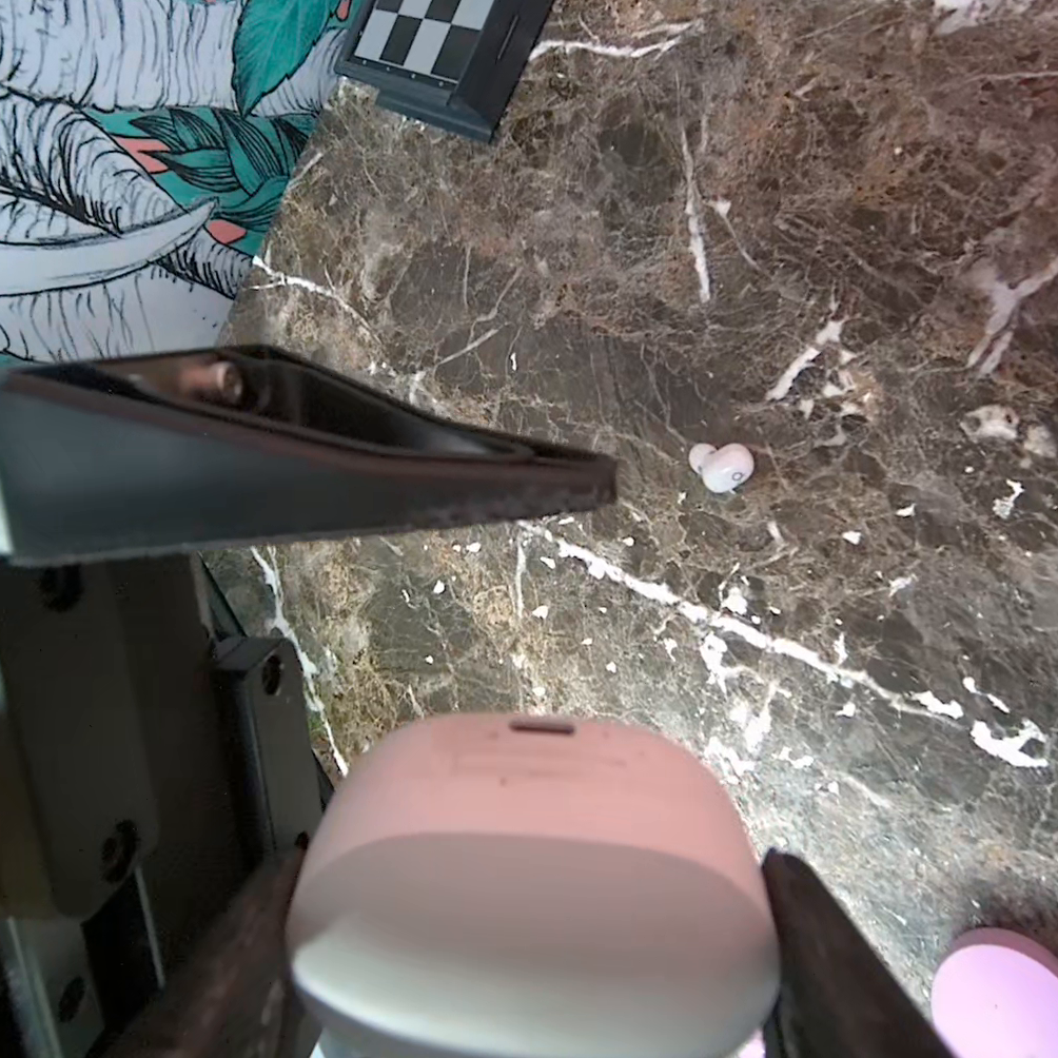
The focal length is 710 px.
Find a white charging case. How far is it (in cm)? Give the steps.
Location: (533, 933)
Edge pixels: (294, 898), (767, 904)
Apparent size = √((767 - 294)² + (904 - 898)²) = 473 px
Physical size ≈ 5.5 cm
Depth = focal length · physical size / apparent size = 710 · 5.5 / 473 = 8.3 cm
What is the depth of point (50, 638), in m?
0.097
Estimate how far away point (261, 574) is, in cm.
48.9
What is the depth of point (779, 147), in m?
0.312
